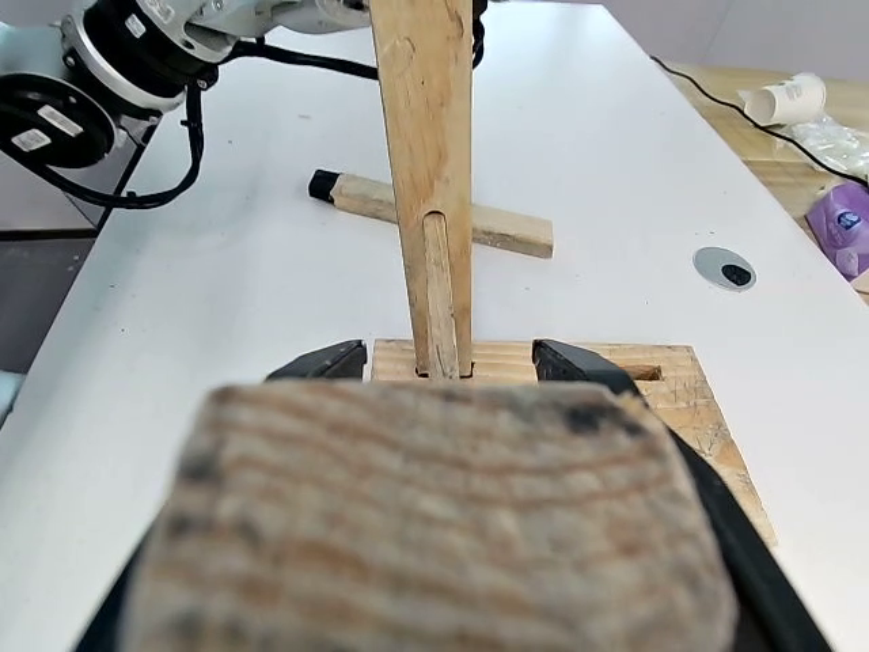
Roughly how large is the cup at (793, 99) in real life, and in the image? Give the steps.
Physical size: about 11.6 cm
Opposite edges: (746, 106), (825, 95)
Size in the image = sqrt((825 - 746)^2 + (106 - 95)^2) = 80 px
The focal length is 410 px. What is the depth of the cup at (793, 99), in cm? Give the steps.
Distance from the camera = focal length * physical size / size in the image = 410 * 11.6 / 80 = 59.5 cm
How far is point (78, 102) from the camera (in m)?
0.236
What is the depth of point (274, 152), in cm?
44.7
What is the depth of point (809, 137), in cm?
58.0
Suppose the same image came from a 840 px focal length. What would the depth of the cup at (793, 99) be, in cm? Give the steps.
Distance from the camera = focal length * physical size / size in the image = 840 * 11.6 / 80 = 121.8 cm
